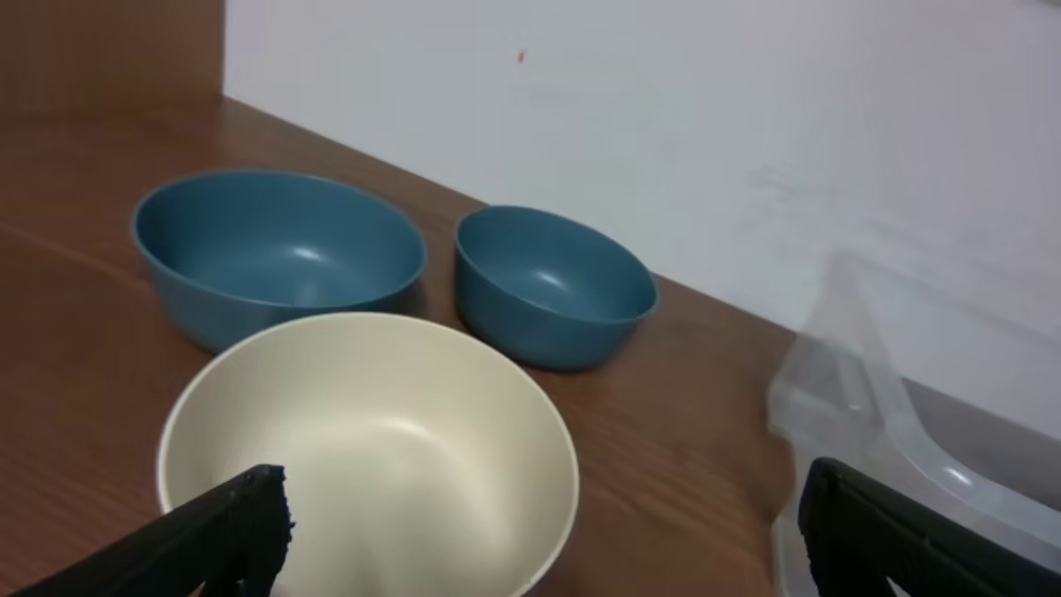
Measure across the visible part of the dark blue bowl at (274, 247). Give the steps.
Actual size ≈ 16.5 cm
Edges: (152, 276), (406, 217)
Size in the image = √((406 - 152)² + (276 - 217)²) = 261 px
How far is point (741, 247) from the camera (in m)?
0.590
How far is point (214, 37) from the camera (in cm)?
63.2
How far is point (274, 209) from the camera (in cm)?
40.2
